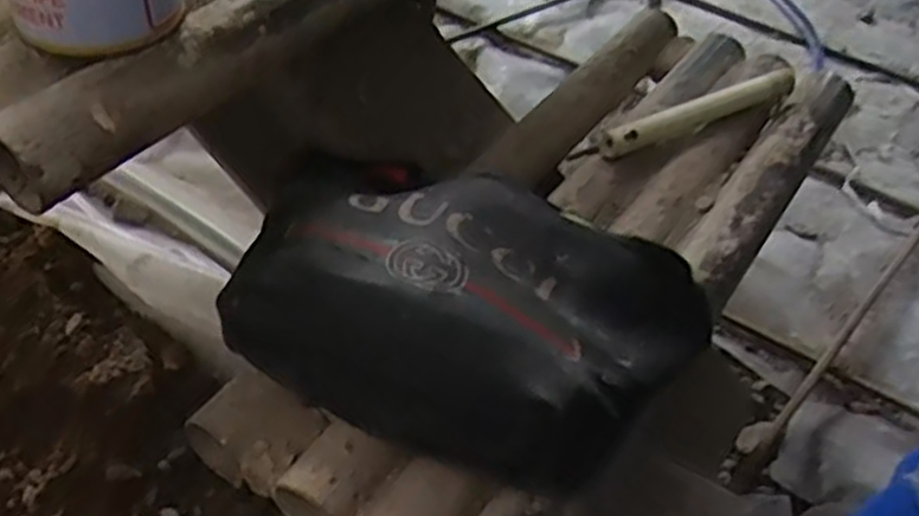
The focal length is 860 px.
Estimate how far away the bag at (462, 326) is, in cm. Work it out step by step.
Opposite edges: (261, 221), (663, 389)
Real size ≈ 24.6 cm
Apparent size = √((663 − 261)² + (389 − 221)²) = 436 px
Depth = focal length × real size / apparent size = 860 × 24.6 / 436 = 48.5 cm
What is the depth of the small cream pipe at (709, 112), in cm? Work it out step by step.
Opposite edges: (599, 150), (795, 79)
Real size ≈ 16.2 cm
Apparent size = √((795 − 599)² + (150 − 79)²) = 208 px
Depth = focal length × real size / apparent size = 860 × 16.2 / 208 = 67.0 cm
